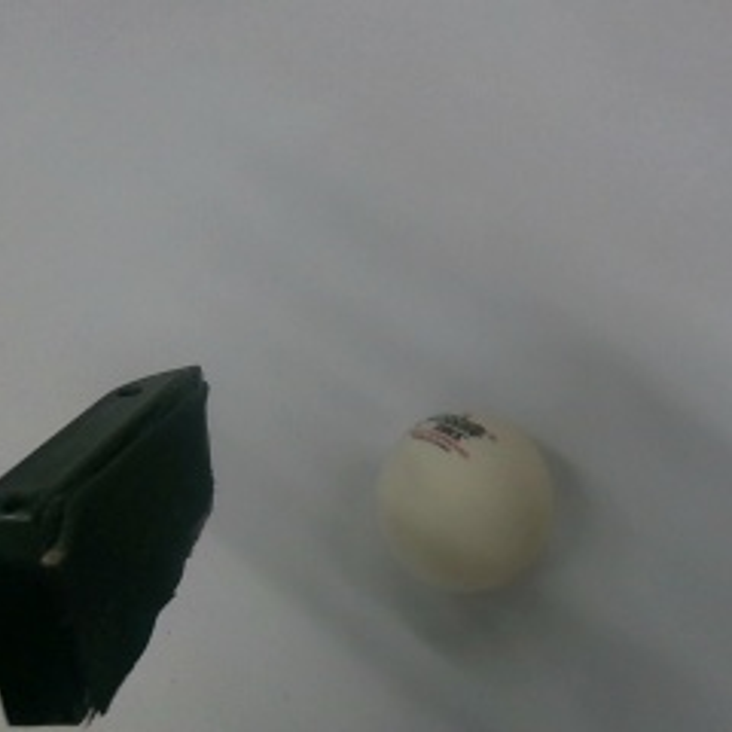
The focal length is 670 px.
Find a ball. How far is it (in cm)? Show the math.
Pixel: (468, 504)
Opposite edges: (385, 470), (549, 536)
Apparent size = √((549 − 385)² + (536 − 470)²) = 177 px
True size ≈ 3.8 cm
Distance = focal length × true size / apparent size = 670 × 3.8 / 177 = 14.4 cm
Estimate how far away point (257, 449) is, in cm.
17.8
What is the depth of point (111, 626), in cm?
6.7
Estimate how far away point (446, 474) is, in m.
0.137
